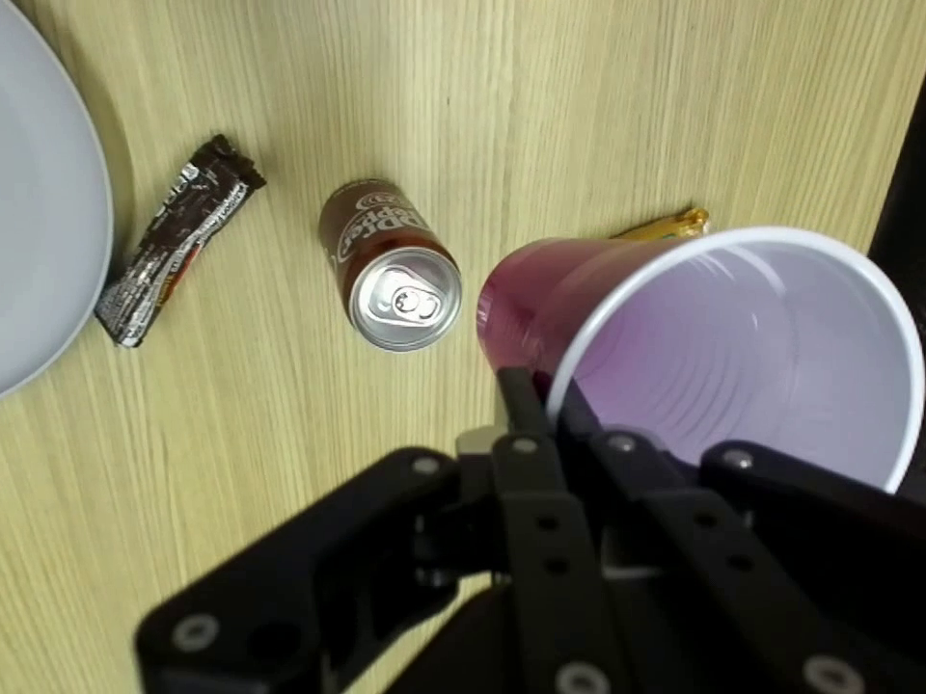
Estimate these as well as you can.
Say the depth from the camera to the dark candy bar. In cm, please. About 38.2 centimetres.
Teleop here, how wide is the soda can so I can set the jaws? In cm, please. About 5.2 centimetres.
